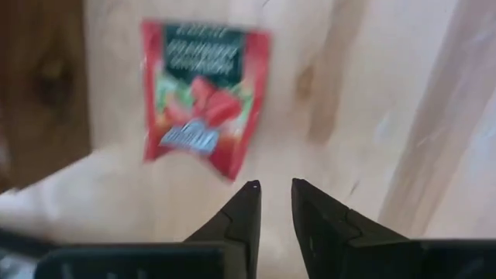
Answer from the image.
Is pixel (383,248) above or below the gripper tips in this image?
below

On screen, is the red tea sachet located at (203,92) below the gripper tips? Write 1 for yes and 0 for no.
0

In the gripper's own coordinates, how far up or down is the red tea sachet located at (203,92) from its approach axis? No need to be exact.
3 cm up

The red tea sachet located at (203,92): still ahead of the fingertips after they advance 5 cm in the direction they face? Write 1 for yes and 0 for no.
0

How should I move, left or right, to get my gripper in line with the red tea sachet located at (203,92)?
left

